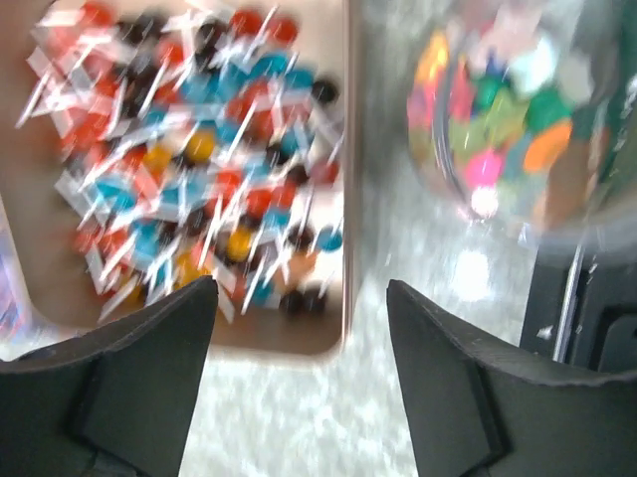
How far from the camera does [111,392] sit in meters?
0.076

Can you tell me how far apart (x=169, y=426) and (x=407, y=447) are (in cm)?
21.8

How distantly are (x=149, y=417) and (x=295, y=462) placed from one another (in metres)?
0.240

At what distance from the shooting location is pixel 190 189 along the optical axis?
0.769 feet

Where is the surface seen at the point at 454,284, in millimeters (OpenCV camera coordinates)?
(80, 26, 228)

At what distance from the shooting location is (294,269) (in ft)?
0.789

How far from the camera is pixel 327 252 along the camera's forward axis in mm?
234

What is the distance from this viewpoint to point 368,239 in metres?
0.228

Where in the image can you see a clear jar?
(503, 109)

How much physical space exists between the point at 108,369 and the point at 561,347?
9.52 inches

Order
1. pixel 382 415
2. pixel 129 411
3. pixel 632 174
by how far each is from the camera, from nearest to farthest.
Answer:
pixel 129 411
pixel 632 174
pixel 382 415

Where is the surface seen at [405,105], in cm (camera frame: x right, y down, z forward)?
(4.6, -7.0, 20.1)

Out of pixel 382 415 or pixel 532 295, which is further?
pixel 382 415

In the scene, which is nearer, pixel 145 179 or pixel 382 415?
pixel 145 179

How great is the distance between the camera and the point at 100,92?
0.224 metres

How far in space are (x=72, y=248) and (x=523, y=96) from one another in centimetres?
26.9

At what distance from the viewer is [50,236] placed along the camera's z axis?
0.239m

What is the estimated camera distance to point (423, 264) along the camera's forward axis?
8.94 inches
